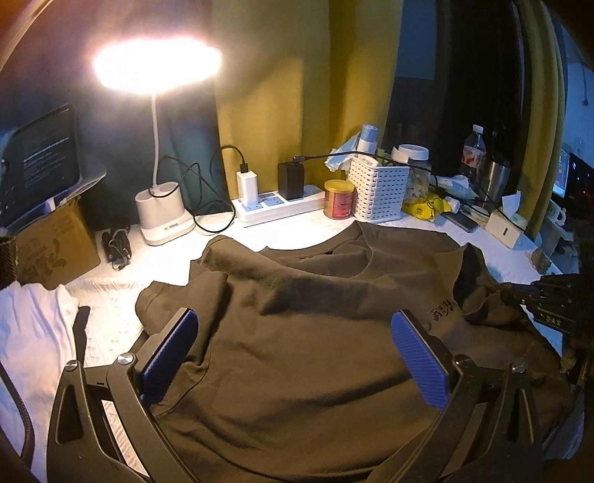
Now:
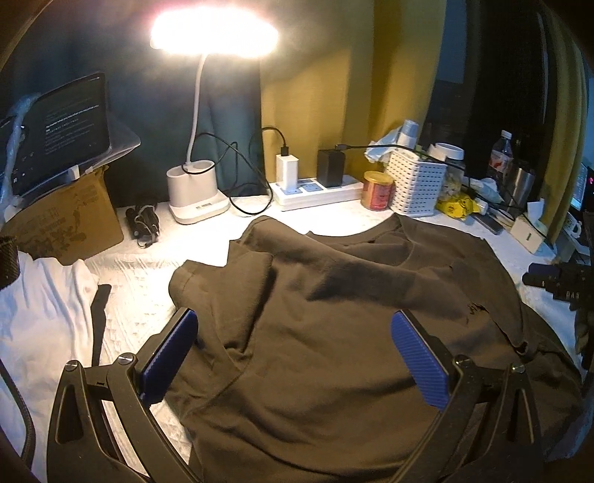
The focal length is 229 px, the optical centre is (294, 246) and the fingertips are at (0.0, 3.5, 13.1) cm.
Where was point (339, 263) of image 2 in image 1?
[287, 279]
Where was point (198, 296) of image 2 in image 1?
[160, 315]
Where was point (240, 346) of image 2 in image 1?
[197, 359]
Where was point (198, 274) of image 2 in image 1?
[163, 293]
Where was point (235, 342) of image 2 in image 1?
[192, 356]
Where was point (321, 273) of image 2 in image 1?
[271, 289]
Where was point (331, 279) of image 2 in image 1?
[281, 295]
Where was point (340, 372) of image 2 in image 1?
[289, 384]
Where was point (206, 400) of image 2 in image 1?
[167, 408]
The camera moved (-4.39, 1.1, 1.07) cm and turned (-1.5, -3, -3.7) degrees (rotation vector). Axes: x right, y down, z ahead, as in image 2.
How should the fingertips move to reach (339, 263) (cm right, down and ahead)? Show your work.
In image 1: (287, 279)
Lens distortion: small
Without the rotation = (287, 279) rotated by (1.5, 3, 3.7) degrees = (297, 273)
Disparity in x = 297 - 339 = -42 px
Pixels from centre = 297 - 294 = 3 px
Depth = (focal length * move right - pixels from centre * move ahead) / disparity = (229 * (-4.39) - 3 * 1.07) / (-42) = (-1005.31 - 3.21) / (-42) = -1008.52 / (-42) = 24.0 cm
Right of the camera = (x - centre x) * depth / focal length = (339 - 294) * 24.0 / 229 = 4.7 cm
Down from the camera = (y - centre y) * depth / focal length = (263 - 246) * 24.0 / 229 = 1.8 cm
Offset = (right, down, depth) - fingertips = (4.7, 1.8, 24.0) - (0.0, 3.5, 13.1) = (4.7, -1.7, 10.9) cm
Between the fingers? no
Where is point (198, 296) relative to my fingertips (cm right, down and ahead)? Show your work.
In image 1: (160, 315)
Lens distortion: too large to triangulate
Estimated depth ~ 20.9 cm
Right of the camera ~ -9.5 cm
Down from the camera ~ 5.0 cm
Offset = (right, down, depth) - fingertips = (-9.5, 5.0, 20.9) - (0.0, 3.5, 13.1) = (-9.5, 1.5, 7.8) cm
Between the fingers? no
